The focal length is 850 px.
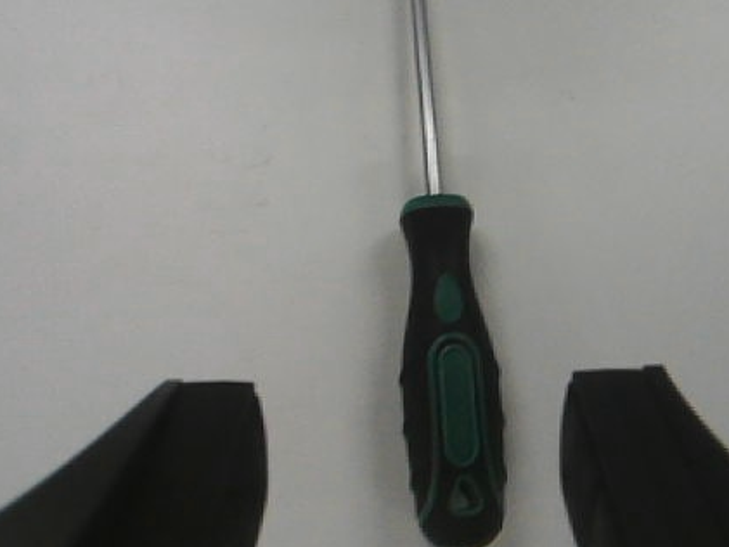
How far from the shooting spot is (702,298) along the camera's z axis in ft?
0.979

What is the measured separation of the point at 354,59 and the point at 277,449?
147mm

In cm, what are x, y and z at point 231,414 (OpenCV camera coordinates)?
(-1.6, 1.7, 10.4)

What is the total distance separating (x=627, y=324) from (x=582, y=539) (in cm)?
20.4

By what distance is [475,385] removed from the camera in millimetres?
256

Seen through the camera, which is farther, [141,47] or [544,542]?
[141,47]

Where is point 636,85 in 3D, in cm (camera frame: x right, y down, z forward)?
(10.5, -7.2, 32.1)

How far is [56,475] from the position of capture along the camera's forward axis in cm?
9.1

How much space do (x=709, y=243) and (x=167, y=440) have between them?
25.4 centimetres

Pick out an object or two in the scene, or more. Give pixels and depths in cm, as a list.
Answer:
- green-and-black-handled cross-tip steel screwdriver (449, 388): 25.4 cm

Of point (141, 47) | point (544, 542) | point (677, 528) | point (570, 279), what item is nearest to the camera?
point (677, 528)

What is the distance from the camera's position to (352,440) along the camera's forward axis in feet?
0.945

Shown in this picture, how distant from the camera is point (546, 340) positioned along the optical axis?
29.6 cm

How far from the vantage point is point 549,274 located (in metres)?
0.302

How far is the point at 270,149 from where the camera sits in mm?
316

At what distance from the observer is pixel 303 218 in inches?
12.16

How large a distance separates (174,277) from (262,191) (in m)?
0.043

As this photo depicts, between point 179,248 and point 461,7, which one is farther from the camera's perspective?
point 461,7
